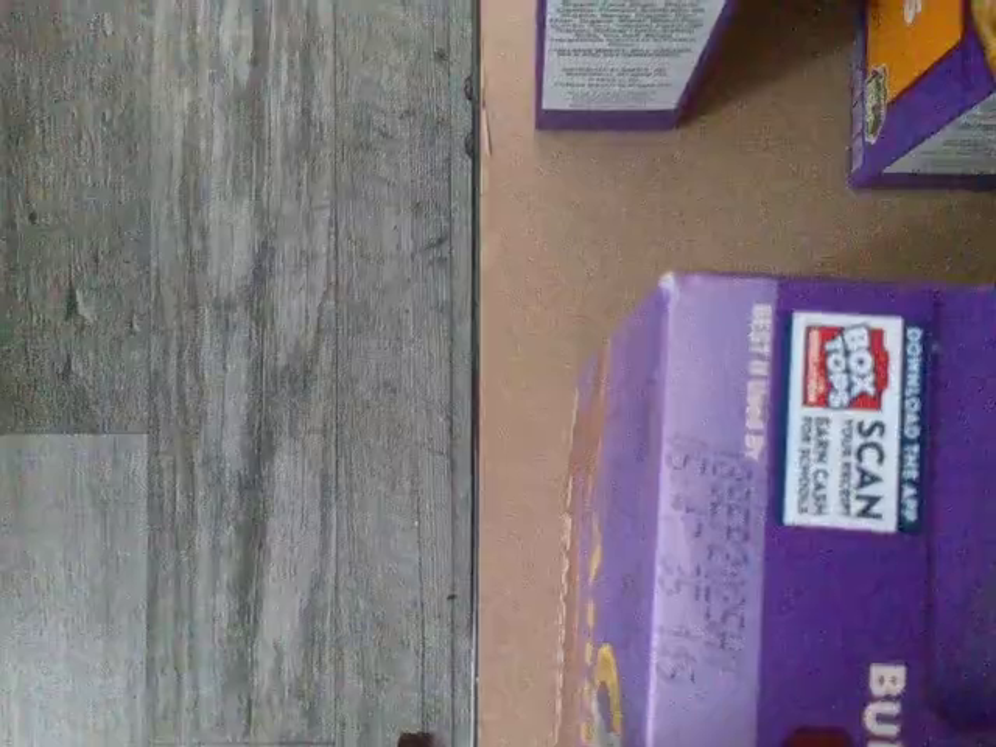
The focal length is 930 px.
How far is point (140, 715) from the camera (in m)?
0.378
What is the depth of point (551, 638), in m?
0.310
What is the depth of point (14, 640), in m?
0.380
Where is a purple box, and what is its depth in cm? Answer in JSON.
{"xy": [620, 63], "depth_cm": 25.5}
